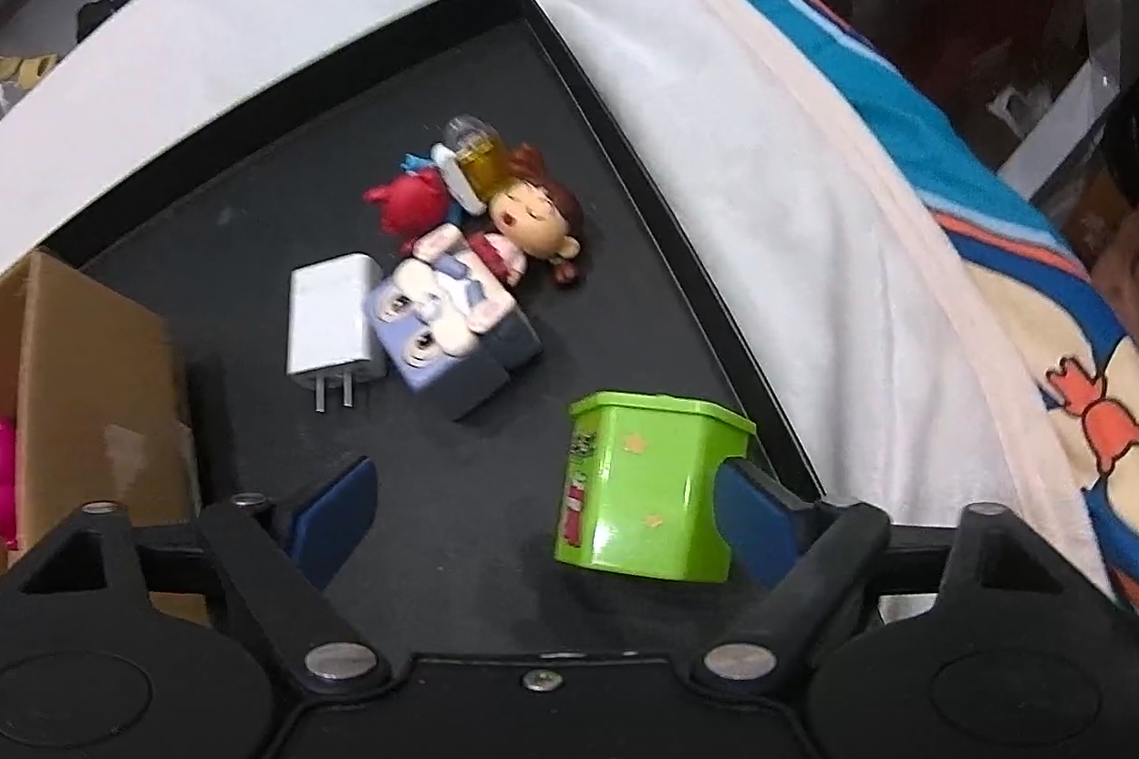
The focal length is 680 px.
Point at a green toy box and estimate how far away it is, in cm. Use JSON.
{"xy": [646, 485], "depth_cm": 17.0}
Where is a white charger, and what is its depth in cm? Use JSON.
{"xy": [331, 324], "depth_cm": 24.7}
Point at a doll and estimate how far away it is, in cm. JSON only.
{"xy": [533, 235], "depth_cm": 23.6}
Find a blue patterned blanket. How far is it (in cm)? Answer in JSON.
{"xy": [1071, 339], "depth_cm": 18.0}
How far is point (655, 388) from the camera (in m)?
0.227
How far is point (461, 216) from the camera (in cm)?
27.7
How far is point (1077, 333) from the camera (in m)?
0.181
